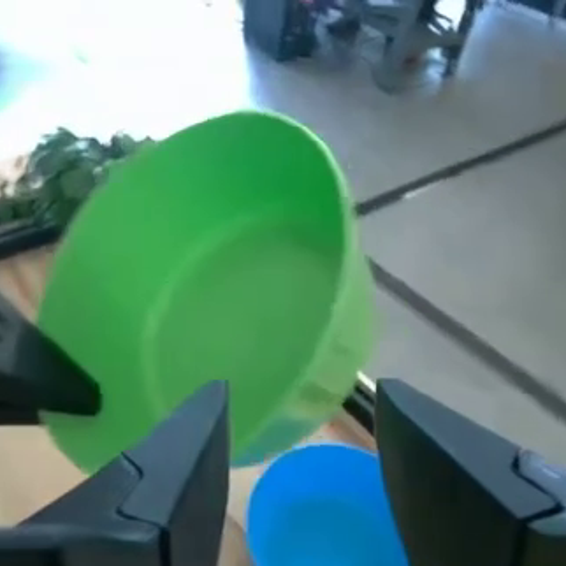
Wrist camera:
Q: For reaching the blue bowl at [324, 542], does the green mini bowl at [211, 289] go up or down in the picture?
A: Down
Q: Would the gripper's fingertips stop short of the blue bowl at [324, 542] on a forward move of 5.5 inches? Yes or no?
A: Yes
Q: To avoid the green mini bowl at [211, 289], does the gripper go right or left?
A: Right
